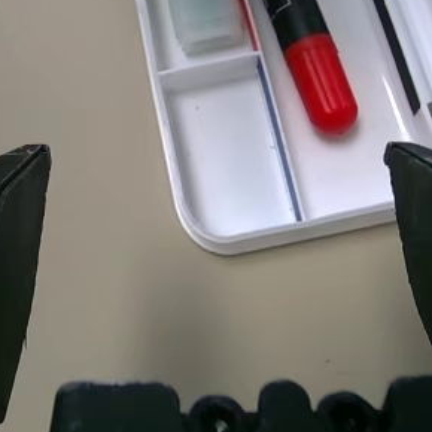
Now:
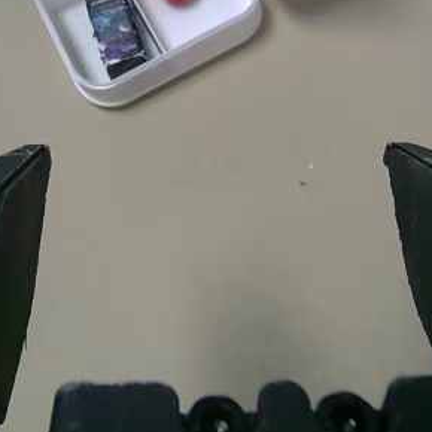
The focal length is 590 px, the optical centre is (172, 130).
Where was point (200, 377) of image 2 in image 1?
out of view
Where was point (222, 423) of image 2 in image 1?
on the gripper
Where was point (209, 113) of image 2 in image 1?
[334, 303]
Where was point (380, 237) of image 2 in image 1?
out of view
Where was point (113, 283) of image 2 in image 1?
out of view
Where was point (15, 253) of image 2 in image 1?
on the gripper
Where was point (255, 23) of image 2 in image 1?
hidden
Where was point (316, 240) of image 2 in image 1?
out of view
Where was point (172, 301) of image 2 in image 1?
out of view
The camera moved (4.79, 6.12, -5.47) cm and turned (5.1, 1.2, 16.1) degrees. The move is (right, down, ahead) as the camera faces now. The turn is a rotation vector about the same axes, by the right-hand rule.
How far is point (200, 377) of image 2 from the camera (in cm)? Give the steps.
In image 1: out of view, so can't triangulate
Depth ≈ 19.6 cm
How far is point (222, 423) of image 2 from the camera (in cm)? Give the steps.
In image 1: it moves with the camera, so can't triangulate
Depth ≈ 6.2 cm
